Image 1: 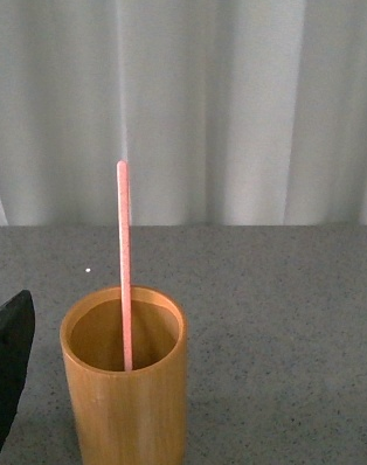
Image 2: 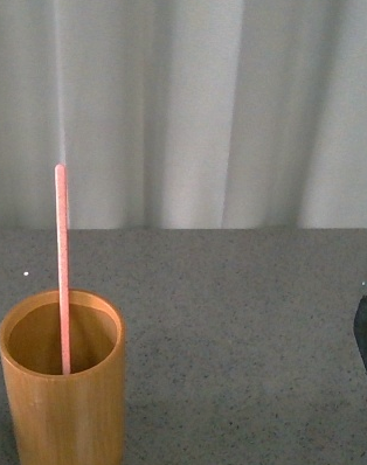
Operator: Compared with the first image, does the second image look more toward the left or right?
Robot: right
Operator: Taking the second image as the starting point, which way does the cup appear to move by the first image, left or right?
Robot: right
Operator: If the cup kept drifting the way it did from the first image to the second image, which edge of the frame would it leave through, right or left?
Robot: left
